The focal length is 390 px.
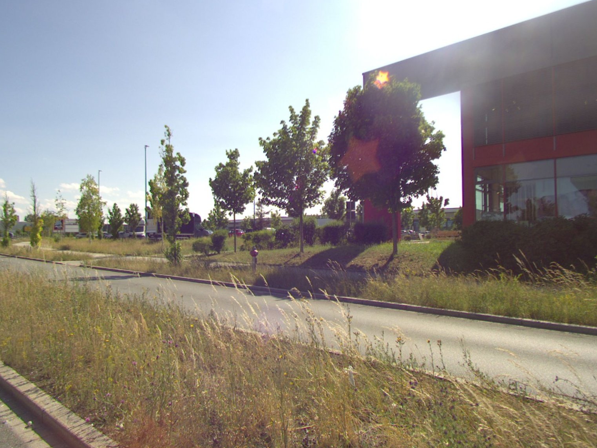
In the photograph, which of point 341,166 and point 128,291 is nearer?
point 128,291

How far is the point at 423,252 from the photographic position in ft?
59.2

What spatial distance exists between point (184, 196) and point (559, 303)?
1315cm

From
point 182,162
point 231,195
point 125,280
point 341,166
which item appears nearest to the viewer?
point 125,280

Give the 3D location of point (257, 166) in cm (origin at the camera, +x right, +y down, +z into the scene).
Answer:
(-219, -293, 2034)

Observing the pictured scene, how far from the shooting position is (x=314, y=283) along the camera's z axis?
1113 cm

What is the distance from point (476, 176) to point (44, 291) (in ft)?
70.7

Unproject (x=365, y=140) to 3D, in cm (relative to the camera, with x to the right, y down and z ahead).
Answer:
(262, -323, 1576)

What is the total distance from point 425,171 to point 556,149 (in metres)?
7.81

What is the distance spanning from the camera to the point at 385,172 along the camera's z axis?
16.4 metres

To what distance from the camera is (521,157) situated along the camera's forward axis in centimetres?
2111

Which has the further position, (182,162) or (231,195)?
(231,195)

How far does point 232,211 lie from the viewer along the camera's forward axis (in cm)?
2423

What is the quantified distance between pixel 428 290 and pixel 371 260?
29.0 feet

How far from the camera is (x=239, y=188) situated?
24.2 m

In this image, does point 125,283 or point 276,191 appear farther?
point 276,191

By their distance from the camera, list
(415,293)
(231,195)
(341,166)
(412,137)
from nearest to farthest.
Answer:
(415,293)
(412,137)
(341,166)
(231,195)

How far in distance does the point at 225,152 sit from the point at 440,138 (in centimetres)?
1315

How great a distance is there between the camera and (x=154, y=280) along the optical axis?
13.7m

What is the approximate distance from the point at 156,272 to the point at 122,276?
1485 mm

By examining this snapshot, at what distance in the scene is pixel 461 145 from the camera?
2309 cm

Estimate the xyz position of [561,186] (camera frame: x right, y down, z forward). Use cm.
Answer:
(1316, -183, 2068)

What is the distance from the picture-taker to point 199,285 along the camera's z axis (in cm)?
1255
